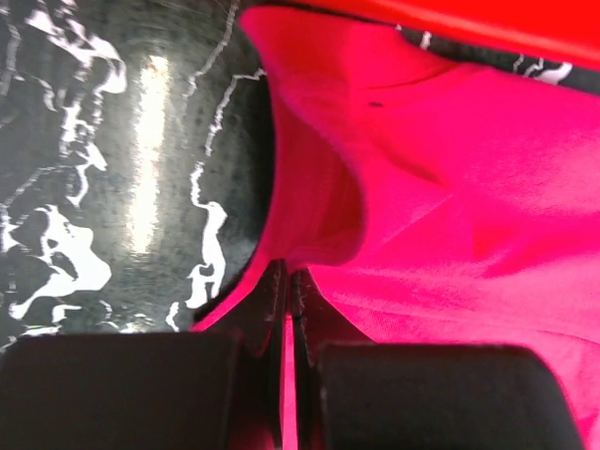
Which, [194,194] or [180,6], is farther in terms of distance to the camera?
[194,194]

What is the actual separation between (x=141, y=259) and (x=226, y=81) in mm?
79

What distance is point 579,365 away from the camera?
3.3cm

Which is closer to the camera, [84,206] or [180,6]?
[180,6]

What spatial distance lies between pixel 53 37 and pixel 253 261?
0.103m

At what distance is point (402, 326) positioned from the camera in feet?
0.573

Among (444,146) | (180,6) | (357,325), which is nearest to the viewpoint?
(357,325)

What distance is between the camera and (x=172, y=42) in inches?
4.83

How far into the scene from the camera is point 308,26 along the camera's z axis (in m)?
0.122

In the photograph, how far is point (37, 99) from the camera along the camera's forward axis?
0.126 meters

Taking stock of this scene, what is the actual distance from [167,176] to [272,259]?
0.051 metres

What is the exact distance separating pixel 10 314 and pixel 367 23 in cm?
18.2

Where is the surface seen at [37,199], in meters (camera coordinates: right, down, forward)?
(-0.097, -0.009, 0.141)

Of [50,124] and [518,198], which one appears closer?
[50,124]

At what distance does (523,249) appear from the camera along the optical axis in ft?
0.530

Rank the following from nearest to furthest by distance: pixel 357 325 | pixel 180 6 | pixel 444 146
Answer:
1. pixel 357 325
2. pixel 180 6
3. pixel 444 146

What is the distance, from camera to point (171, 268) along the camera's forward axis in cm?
16.1

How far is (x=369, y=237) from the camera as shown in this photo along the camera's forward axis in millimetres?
146

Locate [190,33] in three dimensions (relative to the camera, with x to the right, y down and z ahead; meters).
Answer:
(-0.035, -0.061, 0.122)

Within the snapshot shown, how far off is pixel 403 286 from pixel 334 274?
0.098 ft

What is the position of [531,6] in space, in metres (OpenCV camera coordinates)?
(0.074, -0.070, 0.123)

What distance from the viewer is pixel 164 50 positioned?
4.86 inches

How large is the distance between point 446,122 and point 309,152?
0.050 metres
